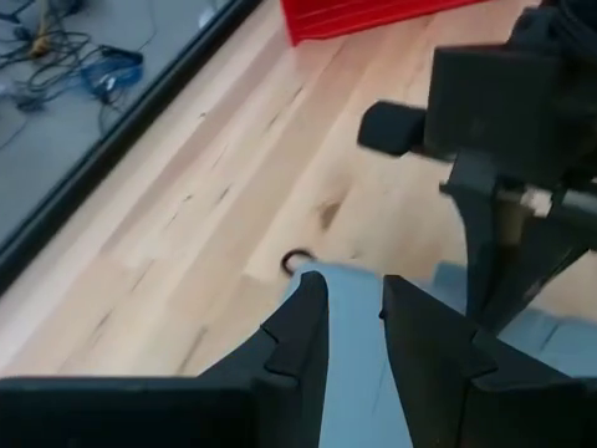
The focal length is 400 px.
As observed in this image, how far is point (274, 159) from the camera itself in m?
0.361

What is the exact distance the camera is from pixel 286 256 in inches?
12.02

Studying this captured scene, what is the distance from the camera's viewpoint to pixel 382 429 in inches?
8.94

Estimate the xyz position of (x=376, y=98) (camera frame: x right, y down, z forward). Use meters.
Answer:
(0.073, -0.117, 0.374)

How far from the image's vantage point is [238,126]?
15.57 inches

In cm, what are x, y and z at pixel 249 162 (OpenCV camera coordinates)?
(-4.4, -5.5, 36.6)

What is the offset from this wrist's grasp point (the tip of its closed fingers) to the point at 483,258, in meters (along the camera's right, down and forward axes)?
(0.082, -0.002, 0.101)

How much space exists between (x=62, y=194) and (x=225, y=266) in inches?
7.11

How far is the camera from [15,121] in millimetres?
1920

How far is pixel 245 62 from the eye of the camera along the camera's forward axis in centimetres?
44.8

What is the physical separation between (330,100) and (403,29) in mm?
124

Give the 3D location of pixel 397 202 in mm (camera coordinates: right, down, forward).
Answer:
(77, -17, 308)

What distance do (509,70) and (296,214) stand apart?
203 mm

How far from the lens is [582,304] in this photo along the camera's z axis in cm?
24.0

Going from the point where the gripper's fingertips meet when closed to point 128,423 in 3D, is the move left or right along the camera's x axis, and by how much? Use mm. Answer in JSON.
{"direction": "left", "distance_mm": 32}

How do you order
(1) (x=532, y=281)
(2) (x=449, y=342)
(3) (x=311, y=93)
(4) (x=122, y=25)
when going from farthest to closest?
1. (4) (x=122, y=25)
2. (3) (x=311, y=93)
3. (1) (x=532, y=281)
4. (2) (x=449, y=342)

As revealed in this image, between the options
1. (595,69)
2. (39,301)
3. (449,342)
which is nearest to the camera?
(449,342)

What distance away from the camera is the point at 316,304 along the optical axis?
0.086m

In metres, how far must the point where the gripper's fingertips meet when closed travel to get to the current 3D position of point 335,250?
0.190

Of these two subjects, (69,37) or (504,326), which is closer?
(504,326)

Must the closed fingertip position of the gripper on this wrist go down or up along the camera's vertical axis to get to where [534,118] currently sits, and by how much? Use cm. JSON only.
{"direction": "up", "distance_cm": 6.0}

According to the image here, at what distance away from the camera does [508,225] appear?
0.198 meters

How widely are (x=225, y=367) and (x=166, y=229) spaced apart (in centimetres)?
30.3

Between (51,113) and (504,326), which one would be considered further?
(51,113)

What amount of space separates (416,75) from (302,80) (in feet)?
0.369

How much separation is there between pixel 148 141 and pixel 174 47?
178.6 centimetres

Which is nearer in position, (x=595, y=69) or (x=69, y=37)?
(x=595, y=69)
